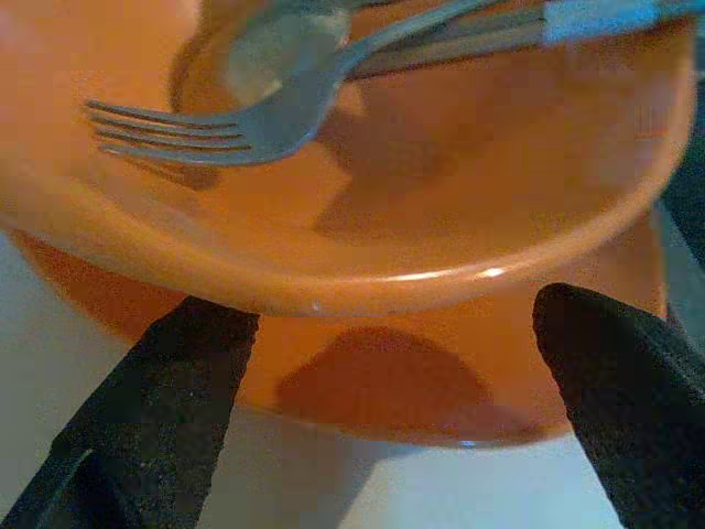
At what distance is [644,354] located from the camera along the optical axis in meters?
0.07

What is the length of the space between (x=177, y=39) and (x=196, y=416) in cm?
11.9

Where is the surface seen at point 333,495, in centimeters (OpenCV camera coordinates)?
(-0.5, 5.1, 10.1)

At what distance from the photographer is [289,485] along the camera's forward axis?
3.91 inches

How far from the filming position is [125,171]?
91 millimetres

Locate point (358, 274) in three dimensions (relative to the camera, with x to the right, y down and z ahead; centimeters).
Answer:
(0.0, 0.1, 6.0)

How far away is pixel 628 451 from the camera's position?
71mm

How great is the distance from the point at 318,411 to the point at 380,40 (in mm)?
93

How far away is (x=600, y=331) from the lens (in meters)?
0.08

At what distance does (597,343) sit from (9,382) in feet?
0.41

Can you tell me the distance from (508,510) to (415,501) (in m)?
0.02

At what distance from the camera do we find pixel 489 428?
10.4 cm

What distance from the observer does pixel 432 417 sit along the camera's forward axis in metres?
0.10

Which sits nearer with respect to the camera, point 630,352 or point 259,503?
point 630,352

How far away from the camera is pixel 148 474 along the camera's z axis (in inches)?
2.41

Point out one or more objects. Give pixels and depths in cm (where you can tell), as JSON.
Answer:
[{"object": "orange plate", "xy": [441, 375], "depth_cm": 11.0}, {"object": "fork", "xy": [220, 128], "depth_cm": 10.4}, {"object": "orange bowl", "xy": [364, 233]}]

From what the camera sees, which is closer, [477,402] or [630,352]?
[630,352]
